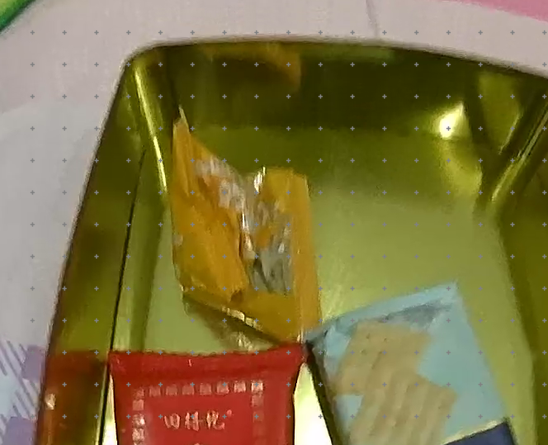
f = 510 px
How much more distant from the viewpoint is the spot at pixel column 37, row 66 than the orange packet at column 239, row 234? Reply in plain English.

Seen from the camera, the spot at pixel column 37, row 66 lies further off than the orange packet at column 239, row 234 by about 4.1 inches.

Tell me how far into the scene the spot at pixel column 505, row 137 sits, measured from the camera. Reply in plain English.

The distance between the camera and the spot at pixel column 505, row 137 comes out to 8.4 inches.

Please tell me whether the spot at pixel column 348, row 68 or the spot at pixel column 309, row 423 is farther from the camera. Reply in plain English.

Of the two, the spot at pixel column 348, row 68 and the spot at pixel column 309, row 423, the farther is the spot at pixel column 348, row 68.

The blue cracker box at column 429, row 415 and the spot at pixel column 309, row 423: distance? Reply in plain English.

The real-world distance between the blue cracker box at column 429, row 415 and the spot at pixel column 309, row 423 is approximately 1.5 inches.

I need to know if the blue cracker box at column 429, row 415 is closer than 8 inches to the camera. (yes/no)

yes

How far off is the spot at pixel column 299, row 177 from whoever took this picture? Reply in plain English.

The spot at pixel column 299, row 177 lies at roughly 8.1 inches from the camera.

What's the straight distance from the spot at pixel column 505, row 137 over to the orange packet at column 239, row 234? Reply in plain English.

The 3D distance between the spot at pixel column 505, row 137 and the orange packet at column 239, row 234 comes to 5.4 inches.

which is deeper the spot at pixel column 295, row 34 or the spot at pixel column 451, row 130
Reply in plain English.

Given the spot at pixel column 295, row 34 and the spot at pixel column 451, row 130, the farther one from the lens is the spot at pixel column 295, row 34.

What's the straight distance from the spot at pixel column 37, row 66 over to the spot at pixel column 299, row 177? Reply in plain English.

From the spot at pixel column 37, row 66 to the spot at pixel column 299, row 177 it is 6.7 inches.

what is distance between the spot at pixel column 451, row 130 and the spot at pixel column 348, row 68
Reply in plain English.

The real-world distance between the spot at pixel column 451, row 130 and the spot at pixel column 348, row 68 is approximately 2.2 inches.

